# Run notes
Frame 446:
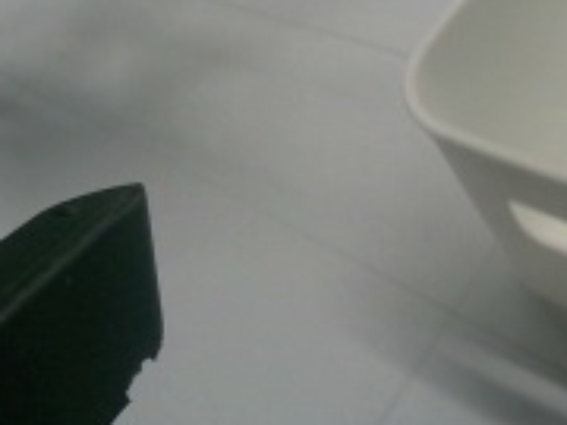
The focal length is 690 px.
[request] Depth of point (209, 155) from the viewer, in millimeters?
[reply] 321 millimetres
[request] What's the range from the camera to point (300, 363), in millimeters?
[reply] 241 millimetres
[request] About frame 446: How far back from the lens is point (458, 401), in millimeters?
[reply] 207 millimetres
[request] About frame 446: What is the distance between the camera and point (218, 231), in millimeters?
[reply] 293 millimetres
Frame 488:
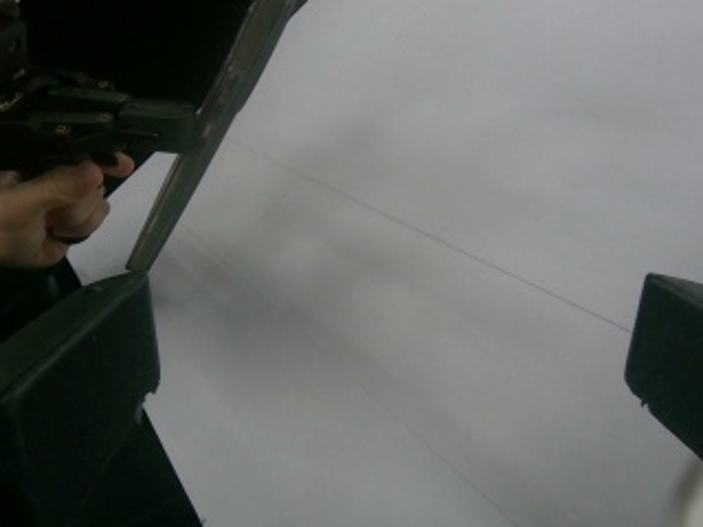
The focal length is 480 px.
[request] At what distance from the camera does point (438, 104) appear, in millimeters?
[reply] 354 millimetres
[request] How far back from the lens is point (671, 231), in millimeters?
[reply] 221 millimetres
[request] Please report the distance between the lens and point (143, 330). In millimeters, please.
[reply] 84 millimetres
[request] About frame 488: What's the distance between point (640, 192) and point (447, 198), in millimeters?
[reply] 104 millimetres
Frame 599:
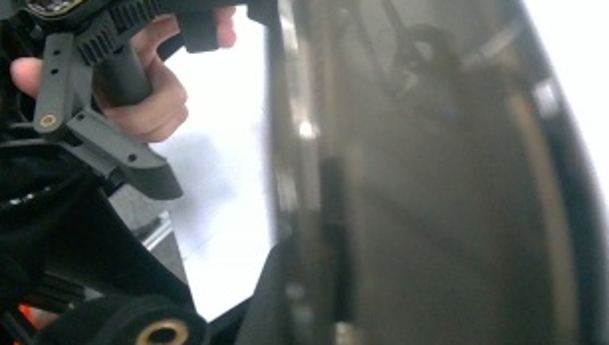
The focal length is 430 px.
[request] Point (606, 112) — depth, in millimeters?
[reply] 202 millimetres
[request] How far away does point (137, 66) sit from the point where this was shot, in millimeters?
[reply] 241 millimetres
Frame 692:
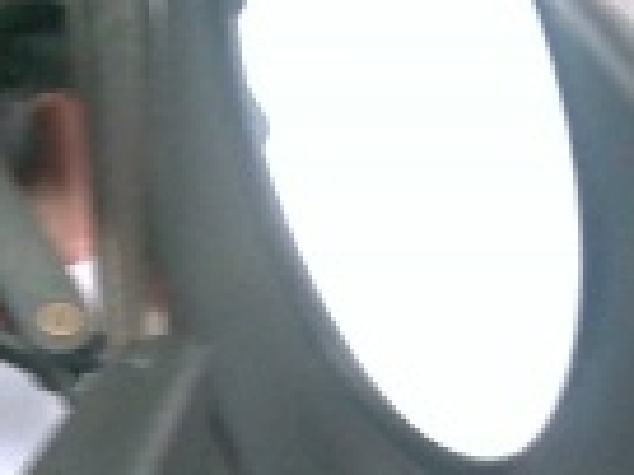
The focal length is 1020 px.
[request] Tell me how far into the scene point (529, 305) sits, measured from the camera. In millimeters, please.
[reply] 284 millimetres
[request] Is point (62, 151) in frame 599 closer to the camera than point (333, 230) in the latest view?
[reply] yes
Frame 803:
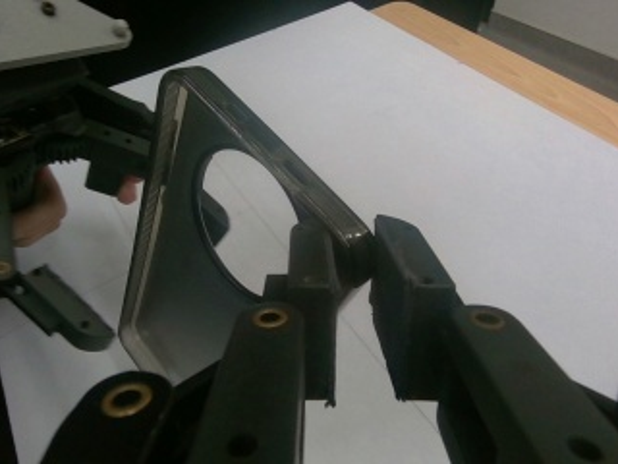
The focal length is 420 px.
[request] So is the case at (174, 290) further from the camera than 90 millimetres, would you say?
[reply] yes
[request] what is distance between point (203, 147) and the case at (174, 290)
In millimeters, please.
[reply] 71 millimetres
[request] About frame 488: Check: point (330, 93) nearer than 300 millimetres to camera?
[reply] no
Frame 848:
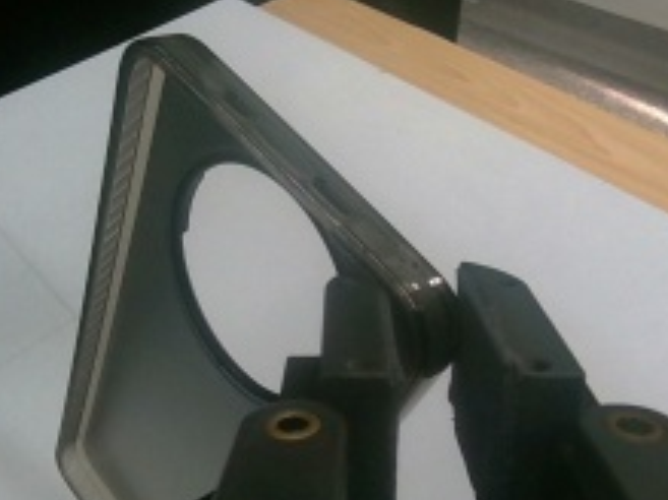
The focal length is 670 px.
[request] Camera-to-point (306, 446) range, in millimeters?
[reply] 65 millimetres
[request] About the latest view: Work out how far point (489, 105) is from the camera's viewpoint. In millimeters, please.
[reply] 536 millimetres
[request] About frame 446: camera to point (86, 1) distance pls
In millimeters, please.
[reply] 455 millimetres
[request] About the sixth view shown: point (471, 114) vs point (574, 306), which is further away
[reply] point (471, 114)
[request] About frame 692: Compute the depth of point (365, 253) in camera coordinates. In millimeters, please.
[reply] 317 millimetres
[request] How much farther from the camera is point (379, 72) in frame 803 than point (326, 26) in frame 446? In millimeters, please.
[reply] 132 millimetres
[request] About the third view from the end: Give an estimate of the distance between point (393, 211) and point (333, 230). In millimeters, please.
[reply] 20 millimetres
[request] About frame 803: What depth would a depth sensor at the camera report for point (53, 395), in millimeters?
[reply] 258 millimetres
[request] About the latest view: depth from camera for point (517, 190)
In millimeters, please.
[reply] 430 millimetres
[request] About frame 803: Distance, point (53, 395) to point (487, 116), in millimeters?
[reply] 424 millimetres
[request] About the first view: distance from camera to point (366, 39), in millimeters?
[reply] 316 millimetres
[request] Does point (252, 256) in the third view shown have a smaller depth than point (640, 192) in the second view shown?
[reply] no
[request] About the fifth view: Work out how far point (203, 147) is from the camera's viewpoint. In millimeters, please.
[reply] 131 millimetres
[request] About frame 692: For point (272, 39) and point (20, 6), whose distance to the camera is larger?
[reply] point (272, 39)
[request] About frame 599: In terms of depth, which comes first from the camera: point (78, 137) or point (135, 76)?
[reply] point (78, 137)
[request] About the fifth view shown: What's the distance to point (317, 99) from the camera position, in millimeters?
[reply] 439 millimetres
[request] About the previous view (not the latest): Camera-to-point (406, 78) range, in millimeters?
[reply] 458 millimetres
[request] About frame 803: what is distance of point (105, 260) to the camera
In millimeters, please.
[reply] 322 millimetres
